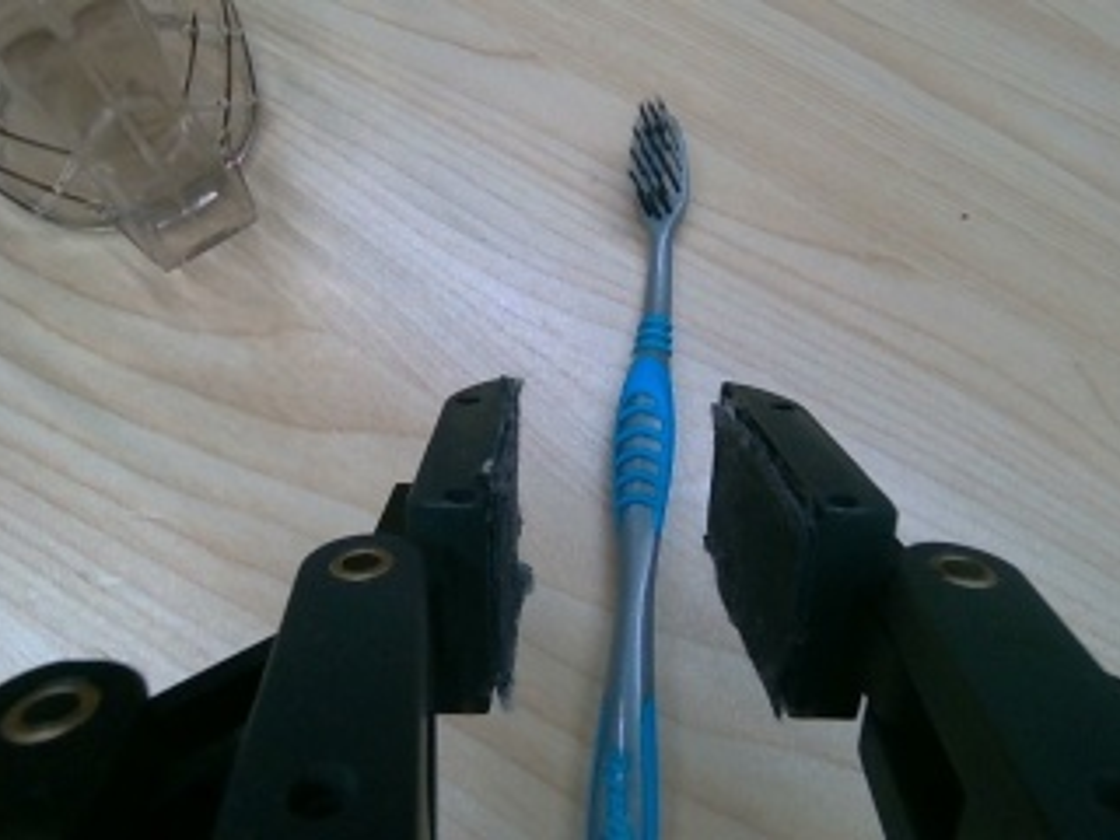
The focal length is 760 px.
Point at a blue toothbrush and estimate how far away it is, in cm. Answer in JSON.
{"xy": [642, 435], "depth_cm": 16.0}
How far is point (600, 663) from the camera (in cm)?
15.5
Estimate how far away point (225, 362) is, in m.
0.174
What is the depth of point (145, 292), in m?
0.178
